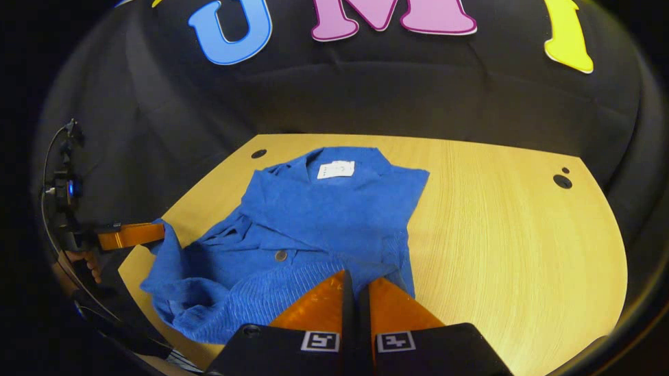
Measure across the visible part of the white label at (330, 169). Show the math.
True span ≈ 8.5 cm
Edge pixels: (318, 171), (354, 167)
Apparent span = √((354 - 318)² + (171 - 167)²) = 36 px
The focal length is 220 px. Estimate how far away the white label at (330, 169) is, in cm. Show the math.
Depth = focal length × true span / apparent span = 220 × 8.5 / 36 = 51.9 cm
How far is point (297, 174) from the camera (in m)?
0.482
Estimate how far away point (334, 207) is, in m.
0.379
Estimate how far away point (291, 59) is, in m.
0.471
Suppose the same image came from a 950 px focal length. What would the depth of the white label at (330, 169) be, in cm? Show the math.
Depth = focal length × true span / apparent span = 950 × 8.5 / 36 = 224.3 cm
